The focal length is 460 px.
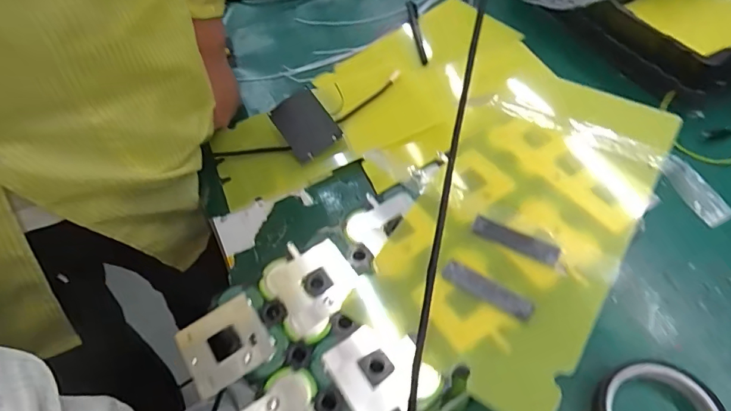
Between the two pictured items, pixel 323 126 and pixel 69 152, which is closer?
pixel 69 152

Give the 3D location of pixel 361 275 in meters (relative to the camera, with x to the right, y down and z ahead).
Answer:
(-0.003, 0.047, 0.313)

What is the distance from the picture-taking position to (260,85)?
25.47 inches

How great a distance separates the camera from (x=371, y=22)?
70.7 cm

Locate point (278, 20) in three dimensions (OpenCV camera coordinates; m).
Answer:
(-0.137, -0.289, 0.725)

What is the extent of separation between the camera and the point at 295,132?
543mm

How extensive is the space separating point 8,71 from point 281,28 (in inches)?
17.85

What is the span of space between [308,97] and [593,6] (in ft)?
1.239

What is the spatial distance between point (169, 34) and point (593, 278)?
392 millimetres

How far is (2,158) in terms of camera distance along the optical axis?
34.9cm

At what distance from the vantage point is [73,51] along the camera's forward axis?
1.095 ft

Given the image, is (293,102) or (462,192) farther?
(293,102)

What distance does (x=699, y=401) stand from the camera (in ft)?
1.161

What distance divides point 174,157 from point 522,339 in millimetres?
371

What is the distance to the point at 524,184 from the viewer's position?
0.346 metres

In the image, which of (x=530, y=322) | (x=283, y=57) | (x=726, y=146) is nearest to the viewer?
(x=530, y=322)

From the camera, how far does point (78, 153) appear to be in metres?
0.392

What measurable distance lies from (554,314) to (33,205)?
418mm

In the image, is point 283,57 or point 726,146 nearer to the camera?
point 726,146

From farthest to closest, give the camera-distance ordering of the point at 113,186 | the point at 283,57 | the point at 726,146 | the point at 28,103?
the point at 283,57 → the point at 726,146 → the point at 113,186 → the point at 28,103

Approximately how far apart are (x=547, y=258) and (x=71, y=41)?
363 millimetres

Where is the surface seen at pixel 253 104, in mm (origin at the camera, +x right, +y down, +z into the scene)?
(-153, -138, 635)

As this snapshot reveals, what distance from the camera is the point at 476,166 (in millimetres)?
361
